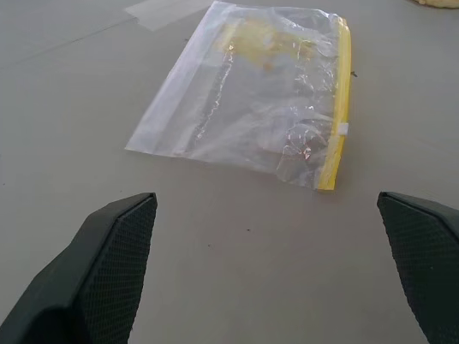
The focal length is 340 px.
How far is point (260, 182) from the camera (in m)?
0.21
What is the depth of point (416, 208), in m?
0.08
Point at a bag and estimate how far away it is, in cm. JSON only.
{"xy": [256, 90], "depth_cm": 26.1}
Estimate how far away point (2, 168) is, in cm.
21.4
